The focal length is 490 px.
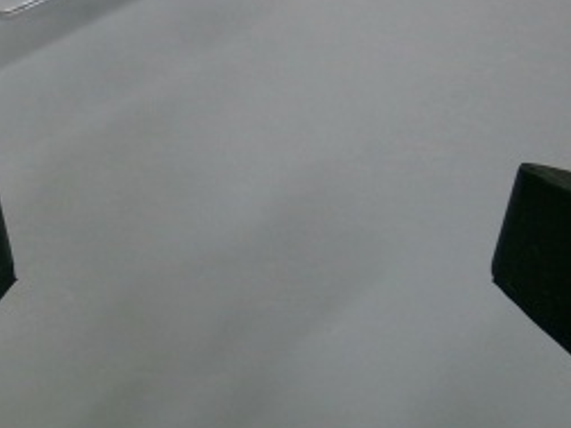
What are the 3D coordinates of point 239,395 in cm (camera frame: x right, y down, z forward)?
(-1.5, 5.8, 15.7)

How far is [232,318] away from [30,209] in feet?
0.28

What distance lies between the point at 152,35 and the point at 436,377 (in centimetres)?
18.2

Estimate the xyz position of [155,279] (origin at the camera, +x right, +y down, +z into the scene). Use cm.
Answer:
(-4.6, 2.3, 16.9)

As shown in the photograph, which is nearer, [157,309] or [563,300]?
[563,300]

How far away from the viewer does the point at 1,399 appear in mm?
144

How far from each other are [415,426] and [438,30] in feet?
0.59

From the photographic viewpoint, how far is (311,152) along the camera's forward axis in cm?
20.3

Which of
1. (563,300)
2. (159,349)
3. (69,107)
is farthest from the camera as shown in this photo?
(69,107)

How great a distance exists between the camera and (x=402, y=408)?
0.16 m

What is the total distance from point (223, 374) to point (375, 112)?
0.13 meters

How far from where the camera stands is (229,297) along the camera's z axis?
171mm

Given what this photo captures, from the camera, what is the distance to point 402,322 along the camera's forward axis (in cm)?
17.7

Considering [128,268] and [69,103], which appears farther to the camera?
[69,103]

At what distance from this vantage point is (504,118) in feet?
0.74

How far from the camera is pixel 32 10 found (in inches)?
8.55

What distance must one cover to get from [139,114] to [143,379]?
10.6 cm

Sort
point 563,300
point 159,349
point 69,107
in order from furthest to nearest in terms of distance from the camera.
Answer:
point 69,107, point 159,349, point 563,300

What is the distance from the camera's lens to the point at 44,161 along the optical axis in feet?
0.60

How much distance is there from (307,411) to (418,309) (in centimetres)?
5.4

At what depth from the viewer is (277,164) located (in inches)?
7.82

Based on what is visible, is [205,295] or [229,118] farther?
[229,118]

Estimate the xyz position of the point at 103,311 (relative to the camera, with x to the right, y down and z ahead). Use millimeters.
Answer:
(-62, 33, 161)
